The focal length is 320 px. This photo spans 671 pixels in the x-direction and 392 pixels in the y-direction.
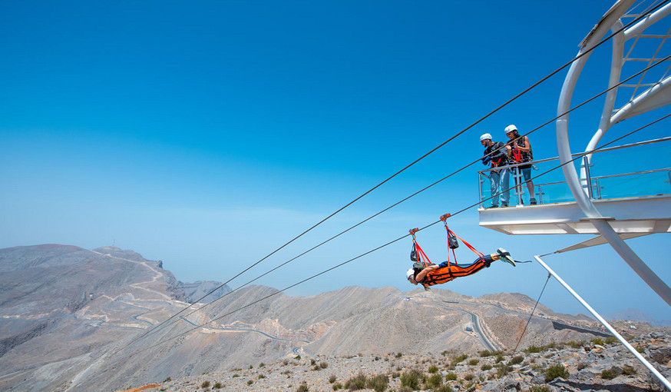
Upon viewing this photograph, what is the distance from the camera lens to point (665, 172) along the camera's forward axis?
7.72 metres

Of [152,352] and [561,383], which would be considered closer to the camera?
[561,383]

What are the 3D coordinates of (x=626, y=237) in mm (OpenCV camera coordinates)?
(8617, 1237, 9445)

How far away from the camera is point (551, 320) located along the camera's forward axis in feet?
134

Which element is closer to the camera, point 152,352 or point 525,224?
point 525,224

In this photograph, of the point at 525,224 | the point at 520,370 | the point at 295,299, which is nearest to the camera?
the point at 525,224

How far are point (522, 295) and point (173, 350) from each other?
67.9m

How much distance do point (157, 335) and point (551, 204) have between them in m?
72.9

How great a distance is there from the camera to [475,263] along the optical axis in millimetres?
8188

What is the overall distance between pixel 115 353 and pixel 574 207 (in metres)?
70.1

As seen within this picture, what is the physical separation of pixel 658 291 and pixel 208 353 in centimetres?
5685

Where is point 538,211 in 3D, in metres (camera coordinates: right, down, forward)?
(6.01, 0.47, 9.45)

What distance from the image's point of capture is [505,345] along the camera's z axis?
30.8 m

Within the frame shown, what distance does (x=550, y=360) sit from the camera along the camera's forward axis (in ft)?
44.1

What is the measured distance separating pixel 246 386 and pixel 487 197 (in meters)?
17.5

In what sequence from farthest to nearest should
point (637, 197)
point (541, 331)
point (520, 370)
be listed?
point (541, 331) → point (520, 370) → point (637, 197)

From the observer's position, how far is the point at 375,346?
3756 centimetres

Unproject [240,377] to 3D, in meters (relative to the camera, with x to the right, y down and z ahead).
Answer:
(-6.55, 12.55, 22.08)

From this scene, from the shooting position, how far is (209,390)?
1923 centimetres

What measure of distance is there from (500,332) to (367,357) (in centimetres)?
1802

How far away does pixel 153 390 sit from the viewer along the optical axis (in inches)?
863

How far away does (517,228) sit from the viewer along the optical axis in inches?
408

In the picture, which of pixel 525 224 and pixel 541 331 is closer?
pixel 525 224
